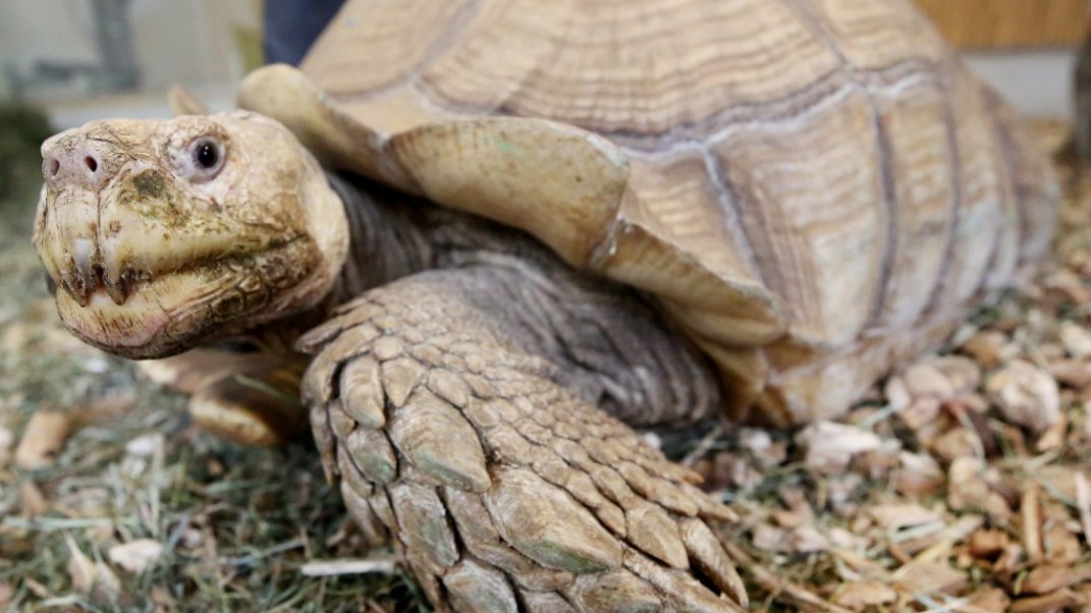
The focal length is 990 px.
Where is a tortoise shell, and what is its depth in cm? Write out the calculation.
Position in the image: (688, 131)
Opposite edges: (339, 15), (1042, 247)
Size in the image = sqrt((1042 - 339)^2 + (247 - 15)^2) = 740 px
Real size: about 48.0 cm
Distance = focal length * real size / size in the image = 990 * 48.0 / 740 = 64.2 cm
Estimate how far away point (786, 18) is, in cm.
67.5
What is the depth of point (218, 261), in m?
0.495
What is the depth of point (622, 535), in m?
0.457
